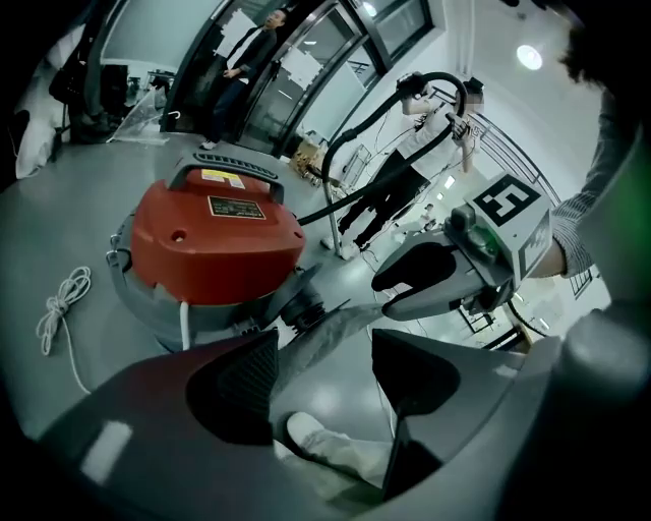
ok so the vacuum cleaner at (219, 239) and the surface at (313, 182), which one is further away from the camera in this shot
The surface at (313, 182).
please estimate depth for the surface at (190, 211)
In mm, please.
About 113 millimetres.
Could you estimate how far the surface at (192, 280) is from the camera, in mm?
About 104 millimetres.
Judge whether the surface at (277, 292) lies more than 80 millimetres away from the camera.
Yep.
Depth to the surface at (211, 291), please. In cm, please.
About 12.1 centimetres.
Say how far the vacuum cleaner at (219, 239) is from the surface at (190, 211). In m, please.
About 0.046 metres.
